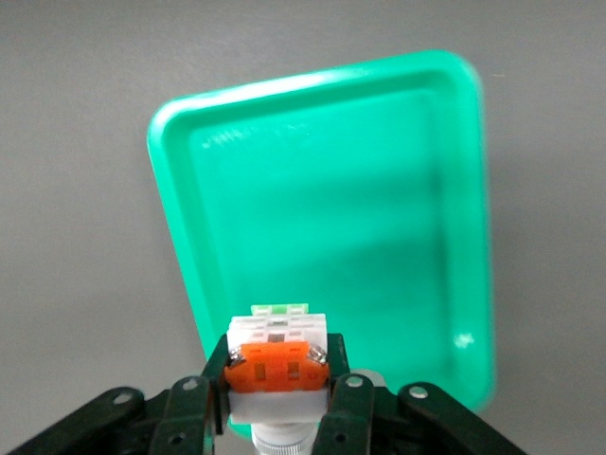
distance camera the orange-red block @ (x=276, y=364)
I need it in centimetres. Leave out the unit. 13.1
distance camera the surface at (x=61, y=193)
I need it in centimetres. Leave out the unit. 33.2
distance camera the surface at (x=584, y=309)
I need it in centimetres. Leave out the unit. 35.0
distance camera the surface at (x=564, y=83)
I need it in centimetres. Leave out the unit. 29.8
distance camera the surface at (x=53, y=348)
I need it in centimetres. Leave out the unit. 37.6
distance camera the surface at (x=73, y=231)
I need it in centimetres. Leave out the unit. 34.2
